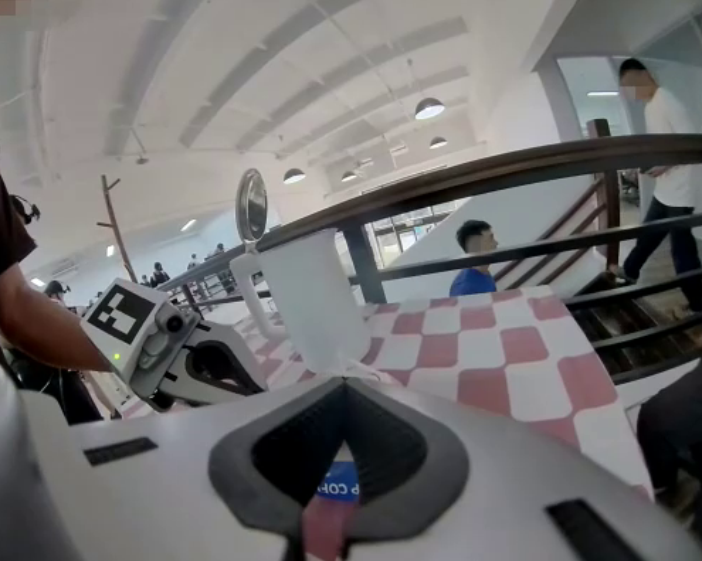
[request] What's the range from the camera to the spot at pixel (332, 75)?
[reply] 300.0cm or so.
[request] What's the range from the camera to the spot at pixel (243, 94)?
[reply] 270.3cm or so.
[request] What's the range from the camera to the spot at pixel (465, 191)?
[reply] 44.1cm or so.
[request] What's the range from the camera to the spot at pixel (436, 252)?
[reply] 194.6cm or so.
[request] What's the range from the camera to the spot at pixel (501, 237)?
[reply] 165.9cm or so.
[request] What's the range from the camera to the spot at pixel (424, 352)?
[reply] 34.1cm or so.
